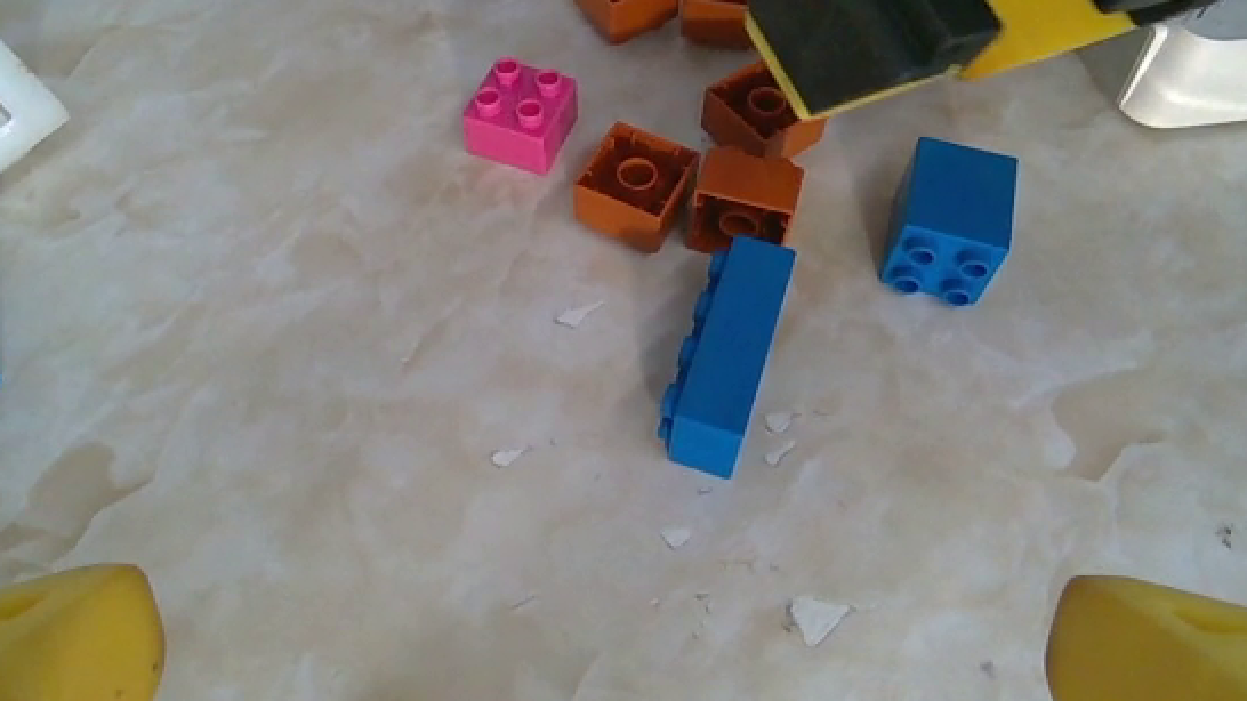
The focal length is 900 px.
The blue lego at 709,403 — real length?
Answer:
Probably 6.8 centimetres.
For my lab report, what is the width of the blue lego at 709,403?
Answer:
Around 2.3 centimetres, I'd say.
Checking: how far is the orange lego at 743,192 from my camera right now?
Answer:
Its depth is about 27.8 centimetres.
